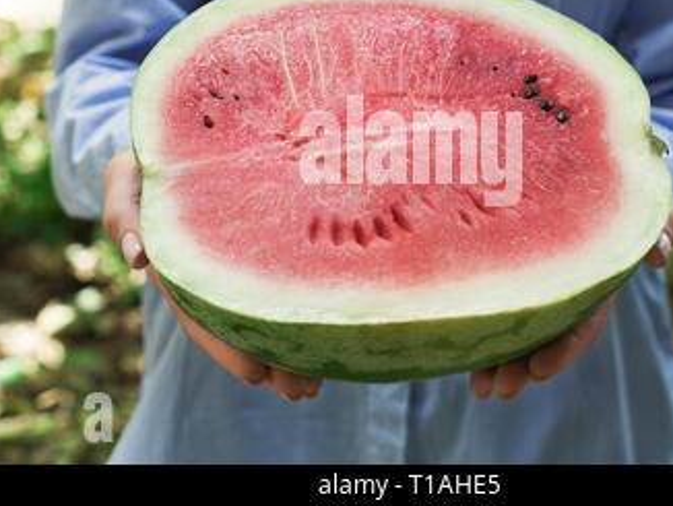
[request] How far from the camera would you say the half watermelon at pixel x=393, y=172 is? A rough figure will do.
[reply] Roughly 76 centimeters.
